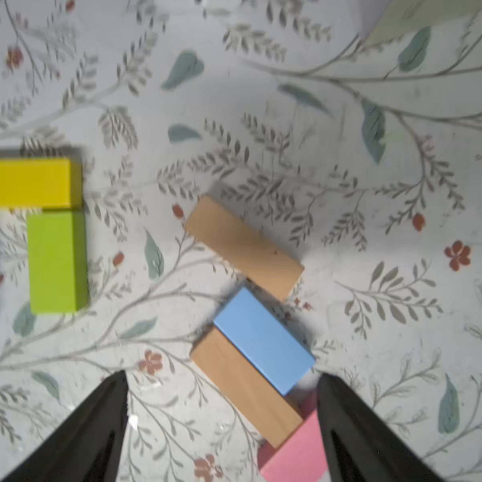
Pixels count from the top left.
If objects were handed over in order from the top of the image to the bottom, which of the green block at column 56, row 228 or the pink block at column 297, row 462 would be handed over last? the pink block
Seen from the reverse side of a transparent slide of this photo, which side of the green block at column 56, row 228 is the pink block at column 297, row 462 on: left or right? left
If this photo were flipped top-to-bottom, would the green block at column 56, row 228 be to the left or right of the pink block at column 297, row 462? left
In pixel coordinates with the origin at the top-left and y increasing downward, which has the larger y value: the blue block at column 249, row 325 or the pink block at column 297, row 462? the pink block
